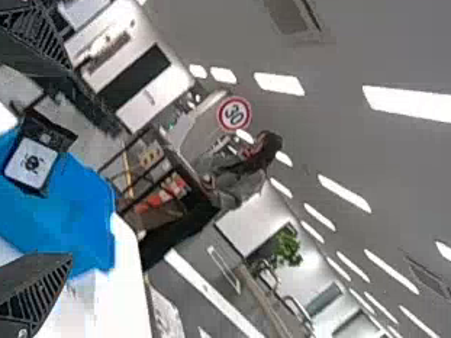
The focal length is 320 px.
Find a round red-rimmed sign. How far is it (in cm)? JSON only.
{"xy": [235, 109], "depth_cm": 409.6}
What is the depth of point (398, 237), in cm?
448.4
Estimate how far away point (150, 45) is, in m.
7.040
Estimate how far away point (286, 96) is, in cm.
442.1
